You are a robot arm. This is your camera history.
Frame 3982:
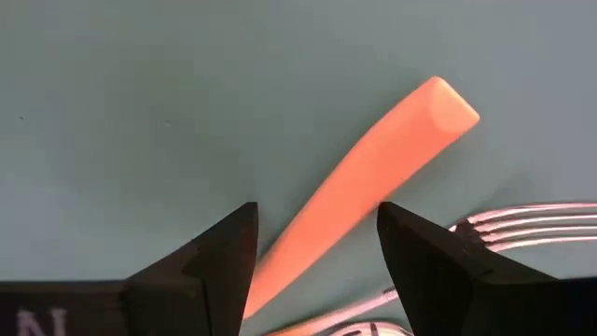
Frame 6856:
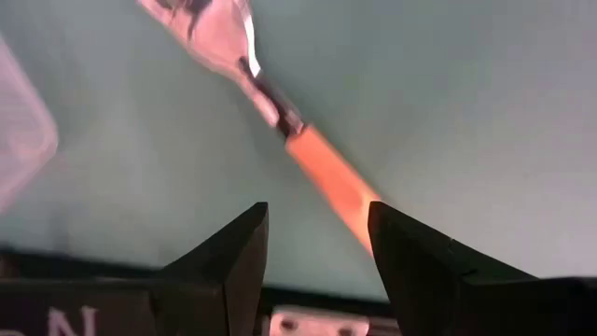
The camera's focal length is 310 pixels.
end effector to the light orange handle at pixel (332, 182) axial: 1.7 centimeters.
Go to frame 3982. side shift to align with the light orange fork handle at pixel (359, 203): 1.2 centimeters to the right.
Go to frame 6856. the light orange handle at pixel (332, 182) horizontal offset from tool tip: 0.4 centimeters to the right.
